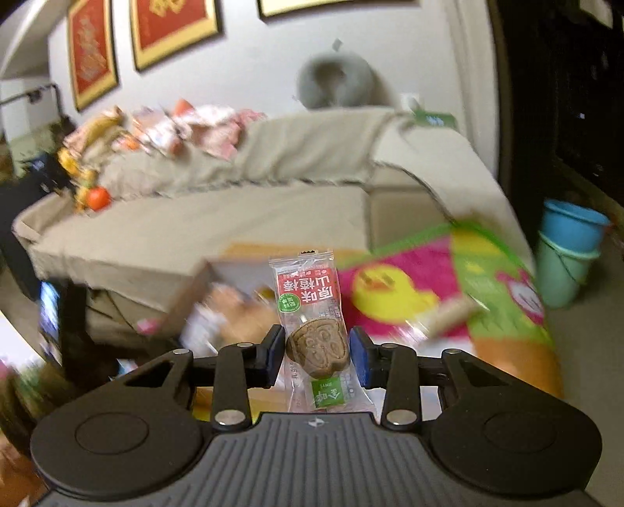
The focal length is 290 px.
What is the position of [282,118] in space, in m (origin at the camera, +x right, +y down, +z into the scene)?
(-0.137, -0.574, 1.060)

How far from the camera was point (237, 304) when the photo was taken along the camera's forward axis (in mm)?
377

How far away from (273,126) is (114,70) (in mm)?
1430

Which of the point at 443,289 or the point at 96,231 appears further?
the point at 96,231

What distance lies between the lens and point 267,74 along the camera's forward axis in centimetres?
115.4

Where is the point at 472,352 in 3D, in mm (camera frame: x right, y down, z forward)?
(183, 106, 296)

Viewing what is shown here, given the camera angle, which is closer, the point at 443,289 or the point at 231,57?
the point at 443,289

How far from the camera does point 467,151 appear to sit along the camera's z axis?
595mm

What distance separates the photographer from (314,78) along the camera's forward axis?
104.7cm

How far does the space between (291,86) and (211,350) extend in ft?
4.064

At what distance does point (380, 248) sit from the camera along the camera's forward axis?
1.705ft

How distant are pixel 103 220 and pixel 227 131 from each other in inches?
31.37

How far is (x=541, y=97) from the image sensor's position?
0.522 metres

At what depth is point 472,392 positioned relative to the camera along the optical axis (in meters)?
0.060

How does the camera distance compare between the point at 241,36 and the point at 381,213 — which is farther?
the point at 241,36

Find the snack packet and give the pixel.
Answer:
(312, 319)

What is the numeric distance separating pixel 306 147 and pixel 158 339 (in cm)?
96.7

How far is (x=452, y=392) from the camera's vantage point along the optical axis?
67 mm
